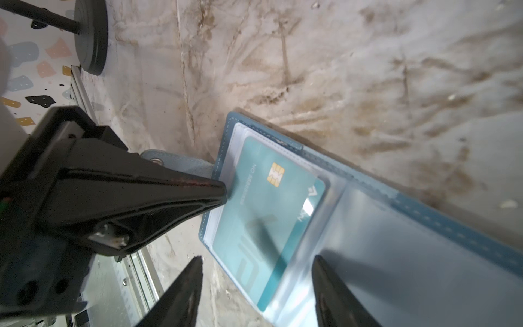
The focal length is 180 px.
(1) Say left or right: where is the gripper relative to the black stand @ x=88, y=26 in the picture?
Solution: Right
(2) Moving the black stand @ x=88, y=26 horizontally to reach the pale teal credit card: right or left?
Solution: Right
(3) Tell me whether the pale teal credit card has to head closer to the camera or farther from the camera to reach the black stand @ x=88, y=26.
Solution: Farther
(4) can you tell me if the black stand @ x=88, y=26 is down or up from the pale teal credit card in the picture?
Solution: Up
